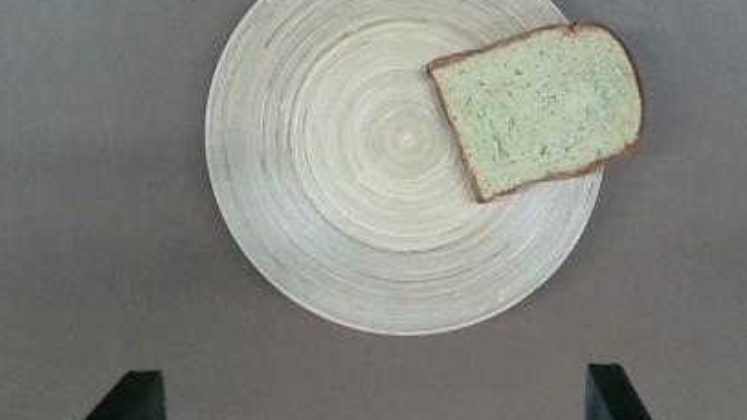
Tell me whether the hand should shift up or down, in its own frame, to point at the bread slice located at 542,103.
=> up
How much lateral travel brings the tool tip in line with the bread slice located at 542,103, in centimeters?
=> right by 9.5 cm
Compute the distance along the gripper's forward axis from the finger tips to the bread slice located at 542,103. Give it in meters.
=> 0.357 m
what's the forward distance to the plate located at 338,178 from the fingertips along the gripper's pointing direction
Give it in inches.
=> 15.8 in
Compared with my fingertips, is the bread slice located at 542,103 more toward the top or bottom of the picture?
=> top
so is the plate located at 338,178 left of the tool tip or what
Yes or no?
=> yes
